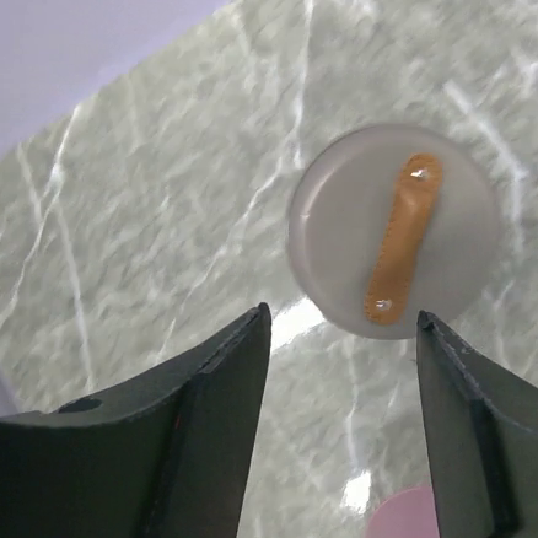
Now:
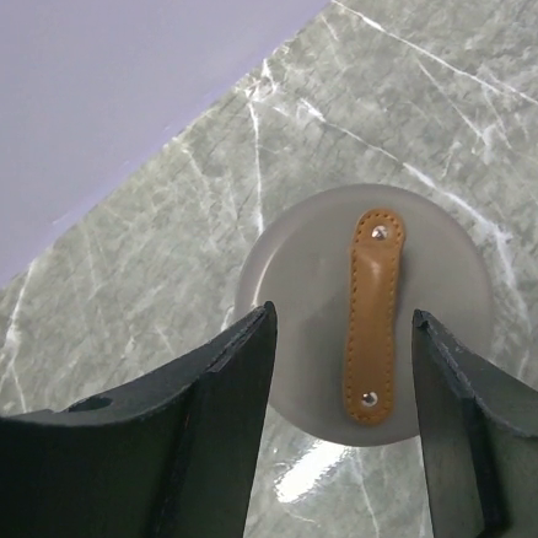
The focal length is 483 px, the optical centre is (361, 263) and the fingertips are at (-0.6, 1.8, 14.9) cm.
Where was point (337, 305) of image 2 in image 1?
[374, 227]
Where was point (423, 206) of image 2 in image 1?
[459, 152]
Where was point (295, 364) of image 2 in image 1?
[330, 266]
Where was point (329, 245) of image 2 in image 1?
[377, 176]
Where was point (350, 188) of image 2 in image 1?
[402, 126]
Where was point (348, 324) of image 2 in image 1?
[380, 245]
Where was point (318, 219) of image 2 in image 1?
[370, 150]
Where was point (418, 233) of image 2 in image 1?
[450, 179]
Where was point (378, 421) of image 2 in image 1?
[387, 322]
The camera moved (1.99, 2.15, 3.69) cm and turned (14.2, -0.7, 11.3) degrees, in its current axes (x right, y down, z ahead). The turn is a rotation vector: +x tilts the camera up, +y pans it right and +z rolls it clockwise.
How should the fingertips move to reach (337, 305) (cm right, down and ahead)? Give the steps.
Same point in image 1: (374, 227)
Lens distortion: small
Corrected for the turn = (374, 227) rotated by (-14.2, 0.7, -11.3) degrees = (385, 344)
Shift in x = 385 - 337 = 48 px
Pixels from centre = 385 - 361 = 24 px
Depth = (focal length × move right - pixels from centre × move ahead) / shift = (483 × 1.99 - 24 × 3.69) / 48 = (961.17 - 88.56) / 48 = 872.61 / 48 = 18.2 cm
Right of the camera = (x - centre x) × depth / focal length = (337 - 361) × 18.2 / 483 = -0.9 cm
Down from the camera = (y - centre y) × depth / focal length = (305 - 263) × 18.2 / 483 = 1.6 cm
From the fingertips = (right, down, depth) - fingertips = (-0.9, 1.6, 18.2) - (-0.6, 1.8, 14.9) = (-0.3, -0.2, 3.3) cm
Between the fingers? no
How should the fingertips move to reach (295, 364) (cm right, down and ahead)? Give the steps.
Same point in image 1: (330, 266)
Lens distortion: small
Corrected for the turn = (330, 266) rotated by (-14.2, 0.7, -11.3) degrees = (348, 393)
Shift in x = 348 - 295 = 53 px
Pixels from centre = 348 - 361 = -13 px
Depth = (focal length × move right - pixels from centre × move ahead) / shift = (483 × 1.99 - (-13) × 3.69) / 53 = (961.17 - (-47.97)) / 53 = 1009.14 / 53 = 19.0 cm
Right of the camera = (x - centre x) × depth / focal length = (295 - 361) × 19.0 / 483 = -2.6 cm
Down from the camera = (y - centre y) × depth / focal length = (364 - 263) × 19.0 / 483 = 4.0 cm
From the fingertips = (right, down, depth) - fingertips = (-2.6, 4.0, 19.0) - (-0.6, 1.8, 14.9) = (-2.0, 2.2, 4.1) cm
Between the fingers? no
